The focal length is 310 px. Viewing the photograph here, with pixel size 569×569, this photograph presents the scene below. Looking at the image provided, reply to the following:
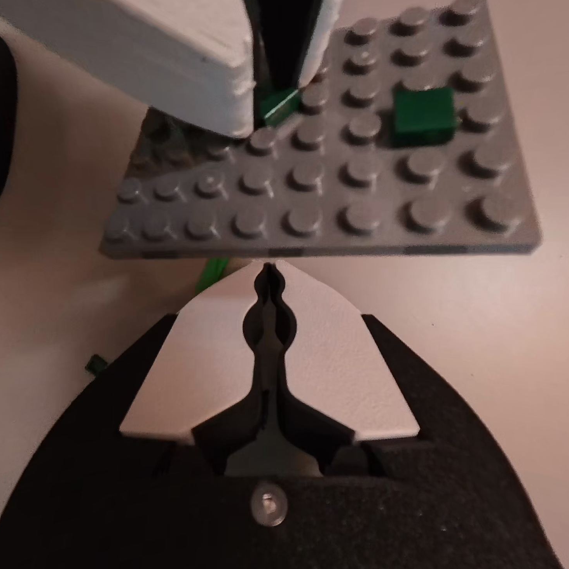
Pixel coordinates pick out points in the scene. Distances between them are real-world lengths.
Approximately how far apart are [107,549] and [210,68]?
0.065 metres

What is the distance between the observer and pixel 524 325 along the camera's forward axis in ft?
0.469

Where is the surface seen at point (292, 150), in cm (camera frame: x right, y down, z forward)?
(0.1, -2.2, 5.1)

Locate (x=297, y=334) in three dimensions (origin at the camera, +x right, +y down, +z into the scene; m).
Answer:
(0.003, 0.014, 0.088)

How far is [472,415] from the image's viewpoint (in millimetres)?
69

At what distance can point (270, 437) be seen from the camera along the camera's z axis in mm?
146

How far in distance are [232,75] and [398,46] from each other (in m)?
0.036

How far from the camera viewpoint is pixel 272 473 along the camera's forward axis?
0.475ft

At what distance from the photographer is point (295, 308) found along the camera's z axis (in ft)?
0.322

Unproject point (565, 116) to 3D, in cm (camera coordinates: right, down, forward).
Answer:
(12.5, -7.5, 14.7)

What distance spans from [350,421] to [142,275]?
0.415 ft

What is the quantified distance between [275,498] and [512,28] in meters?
0.211

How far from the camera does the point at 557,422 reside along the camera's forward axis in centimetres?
14.0

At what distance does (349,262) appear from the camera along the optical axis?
5.86 inches

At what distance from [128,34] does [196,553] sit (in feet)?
0.209

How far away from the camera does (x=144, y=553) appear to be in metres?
0.043

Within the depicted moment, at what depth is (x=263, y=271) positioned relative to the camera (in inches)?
4.58
